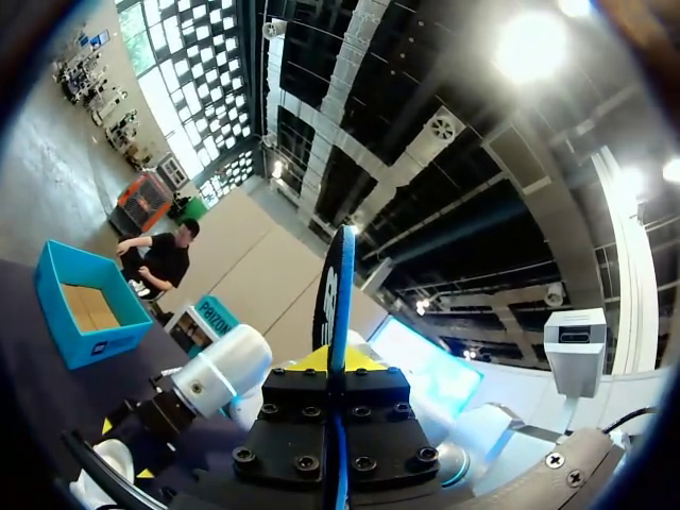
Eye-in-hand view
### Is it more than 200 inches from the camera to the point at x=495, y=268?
no

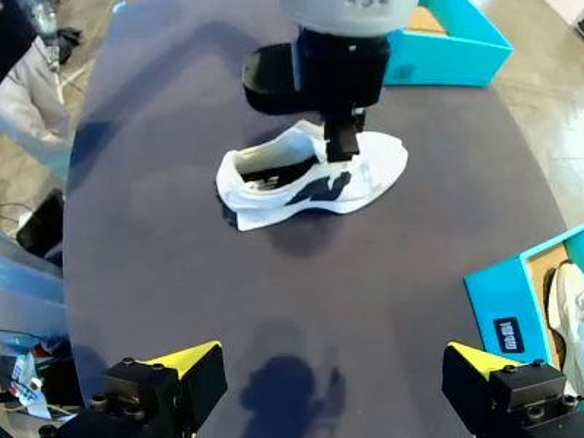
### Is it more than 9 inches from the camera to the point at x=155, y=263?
yes

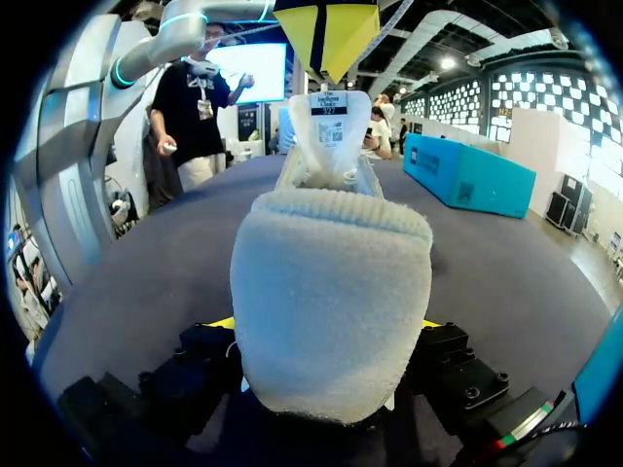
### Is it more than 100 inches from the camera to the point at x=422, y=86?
yes

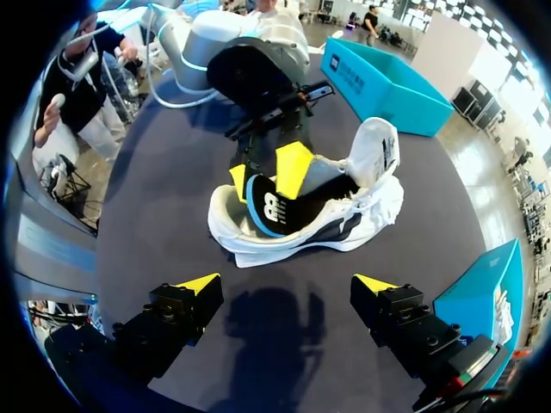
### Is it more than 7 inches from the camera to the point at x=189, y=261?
yes

